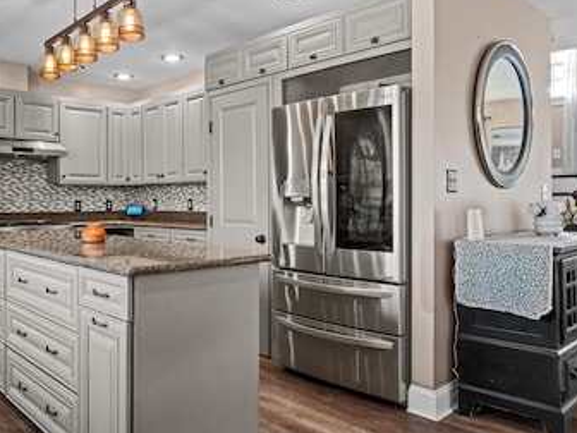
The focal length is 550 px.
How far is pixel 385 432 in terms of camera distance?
2.80 metres

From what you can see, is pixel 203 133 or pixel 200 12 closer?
pixel 200 12

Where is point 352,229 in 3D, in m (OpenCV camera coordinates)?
(0.34, 0.07, 3.22)

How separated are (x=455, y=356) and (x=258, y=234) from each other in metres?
1.39

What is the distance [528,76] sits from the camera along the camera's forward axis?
12.9 ft

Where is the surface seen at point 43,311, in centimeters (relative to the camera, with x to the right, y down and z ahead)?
(-108, 42, 228)

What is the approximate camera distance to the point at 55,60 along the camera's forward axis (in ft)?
9.49

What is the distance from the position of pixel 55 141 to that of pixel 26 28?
1492mm

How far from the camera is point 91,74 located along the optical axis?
560 cm

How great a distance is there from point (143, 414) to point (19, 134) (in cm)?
398

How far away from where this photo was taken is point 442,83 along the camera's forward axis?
3047 millimetres

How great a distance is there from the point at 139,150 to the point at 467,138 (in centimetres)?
354

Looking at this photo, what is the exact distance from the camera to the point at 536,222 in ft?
11.3

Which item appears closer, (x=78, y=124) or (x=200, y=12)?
(x=200, y=12)

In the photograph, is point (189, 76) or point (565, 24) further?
point (189, 76)

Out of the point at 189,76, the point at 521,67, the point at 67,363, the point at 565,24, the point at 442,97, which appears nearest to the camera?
the point at 67,363

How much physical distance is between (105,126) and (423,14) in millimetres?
3770

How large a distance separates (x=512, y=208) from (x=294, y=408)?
1931mm

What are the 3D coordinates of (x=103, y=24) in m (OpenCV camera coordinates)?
(-0.90, -0.93, 2.54)

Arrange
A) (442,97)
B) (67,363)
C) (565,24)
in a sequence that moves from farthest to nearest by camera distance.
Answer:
(565,24) > (442,97) > (67,363)

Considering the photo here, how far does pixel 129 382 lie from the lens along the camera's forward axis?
1.82m

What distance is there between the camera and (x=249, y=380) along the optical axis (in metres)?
2.24

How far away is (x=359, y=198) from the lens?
3.19m
